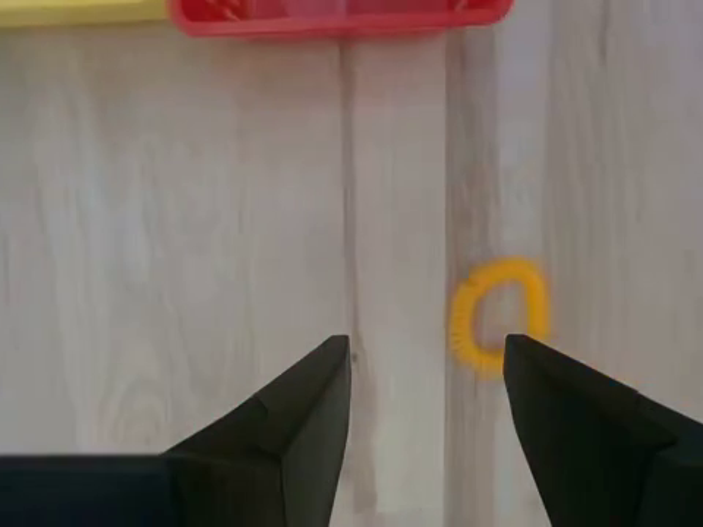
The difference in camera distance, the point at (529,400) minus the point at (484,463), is -16.4 centimeters.
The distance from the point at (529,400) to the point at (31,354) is 24.9 centimeters.
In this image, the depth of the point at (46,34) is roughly 21.6 centimeters.
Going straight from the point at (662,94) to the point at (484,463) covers 20.7 centimeters.
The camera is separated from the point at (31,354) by 24.4 centimeters.
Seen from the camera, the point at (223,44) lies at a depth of 21.6 centimeters.
